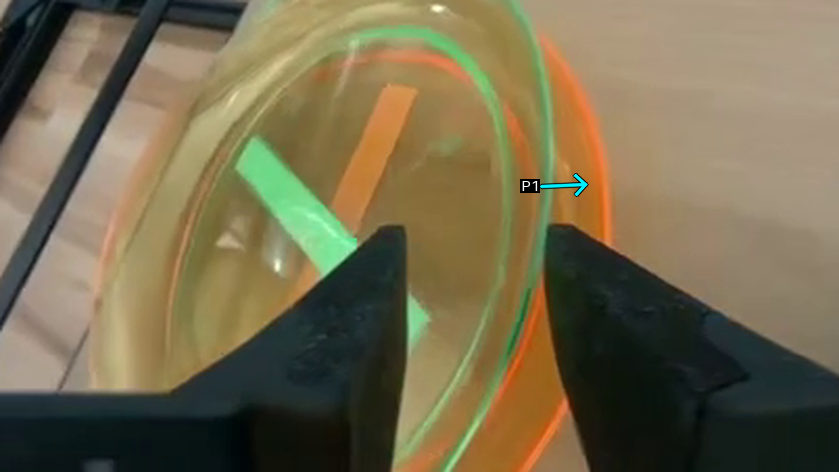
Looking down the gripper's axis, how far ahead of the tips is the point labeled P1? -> 4.4 cm
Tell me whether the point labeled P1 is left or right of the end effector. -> right
